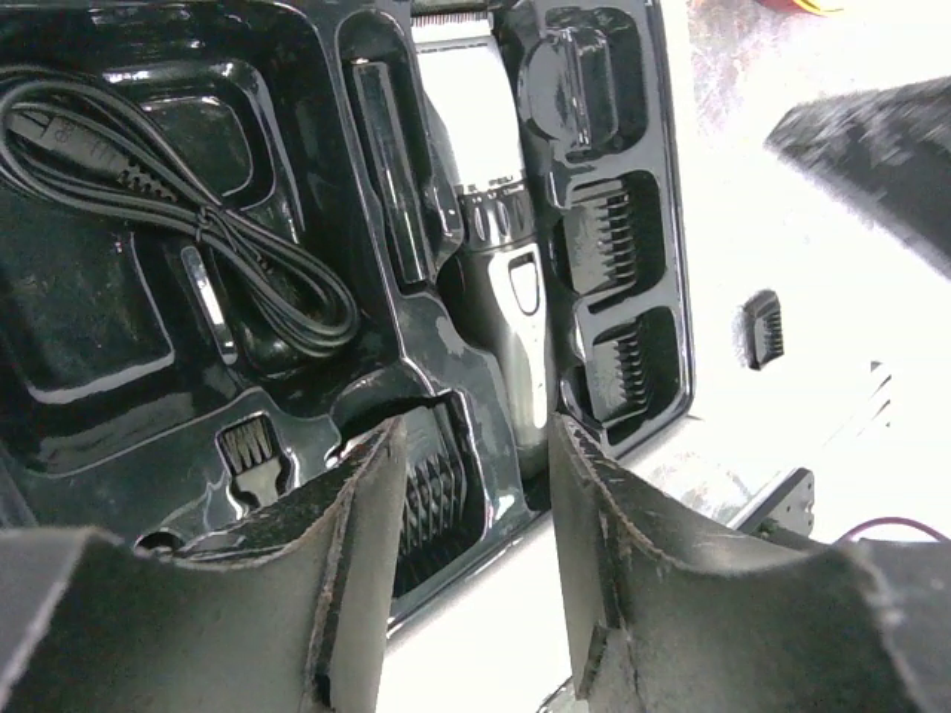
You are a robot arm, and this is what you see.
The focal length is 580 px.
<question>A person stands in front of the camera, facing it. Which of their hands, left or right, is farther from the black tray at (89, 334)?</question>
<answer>Left</answer>
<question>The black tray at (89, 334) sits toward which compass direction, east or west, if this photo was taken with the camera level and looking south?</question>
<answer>East</answer>
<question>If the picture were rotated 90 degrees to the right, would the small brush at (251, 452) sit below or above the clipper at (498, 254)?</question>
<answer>Above</answer>
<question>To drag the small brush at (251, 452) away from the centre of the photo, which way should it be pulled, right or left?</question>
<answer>Left</answer>
